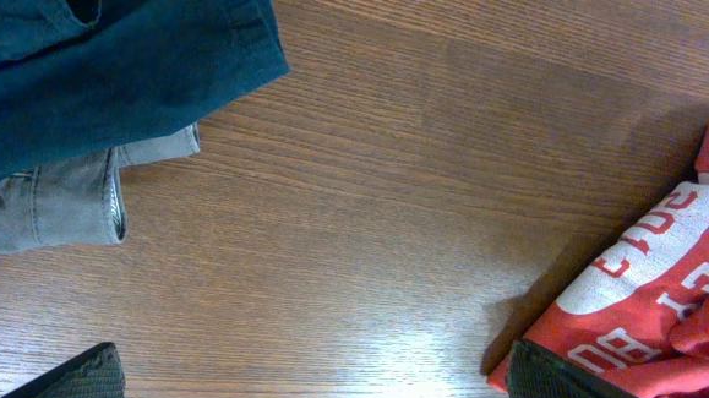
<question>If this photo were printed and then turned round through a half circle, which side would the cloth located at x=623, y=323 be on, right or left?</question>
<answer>left</answer>
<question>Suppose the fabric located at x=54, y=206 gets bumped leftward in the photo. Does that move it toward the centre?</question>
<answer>no</answer>
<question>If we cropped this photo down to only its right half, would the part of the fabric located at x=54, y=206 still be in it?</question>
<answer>no</answer>
